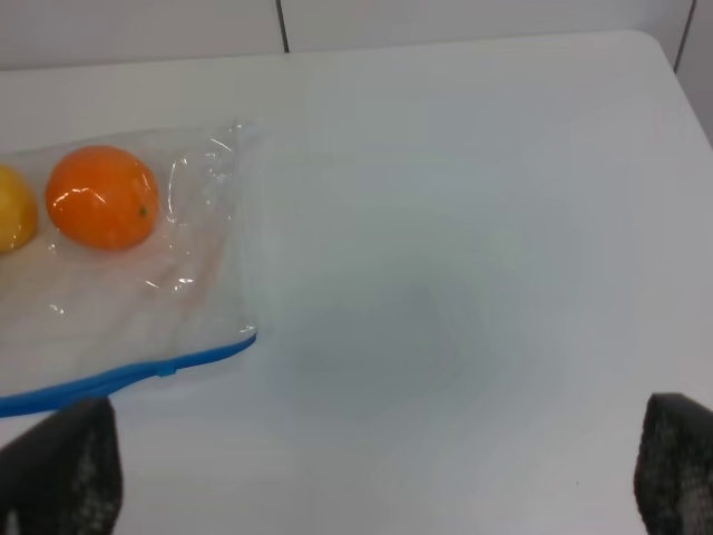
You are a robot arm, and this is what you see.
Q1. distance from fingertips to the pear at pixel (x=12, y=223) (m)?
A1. 0.443 m

